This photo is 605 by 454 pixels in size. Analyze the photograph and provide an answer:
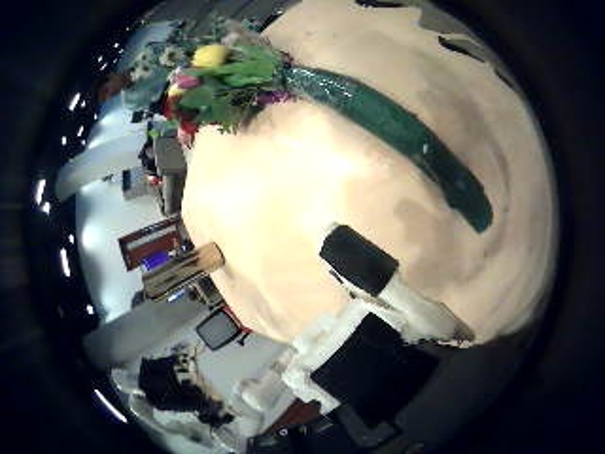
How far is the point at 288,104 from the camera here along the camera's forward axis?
0.17 metres

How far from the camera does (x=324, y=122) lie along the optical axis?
0.16m

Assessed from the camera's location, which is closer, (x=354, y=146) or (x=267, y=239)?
(x=354, y=146)

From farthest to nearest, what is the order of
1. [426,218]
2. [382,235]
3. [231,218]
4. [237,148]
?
[231,218] > [237,148] > [382,235] > [426,218]

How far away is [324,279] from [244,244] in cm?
21.6

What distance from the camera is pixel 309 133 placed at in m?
0.17

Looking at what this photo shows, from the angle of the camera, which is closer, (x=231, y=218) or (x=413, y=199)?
(x=413, y=199)

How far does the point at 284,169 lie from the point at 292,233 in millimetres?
107

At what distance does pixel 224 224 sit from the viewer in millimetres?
382

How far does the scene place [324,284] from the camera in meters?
0.24

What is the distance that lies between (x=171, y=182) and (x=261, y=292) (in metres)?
2.98

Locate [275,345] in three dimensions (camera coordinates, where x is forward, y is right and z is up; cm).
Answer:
(177.3, -36.2, -187.9)

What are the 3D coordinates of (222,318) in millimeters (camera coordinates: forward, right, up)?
(1564, -1032, -1286)

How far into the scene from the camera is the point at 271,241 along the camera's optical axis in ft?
0.93

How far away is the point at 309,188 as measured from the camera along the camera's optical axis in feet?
0.66

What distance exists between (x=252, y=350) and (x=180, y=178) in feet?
10.65

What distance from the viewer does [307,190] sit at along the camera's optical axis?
20.3 centimetres

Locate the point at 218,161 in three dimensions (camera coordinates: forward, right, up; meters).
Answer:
(0.309, -0.199, 0.153)

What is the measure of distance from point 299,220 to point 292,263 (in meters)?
0.09

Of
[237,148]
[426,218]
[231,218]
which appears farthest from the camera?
[231,218]

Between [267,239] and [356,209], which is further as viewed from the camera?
[267,239]

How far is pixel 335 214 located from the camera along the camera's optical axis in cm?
19.1

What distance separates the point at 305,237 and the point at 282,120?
18.7 centimetres
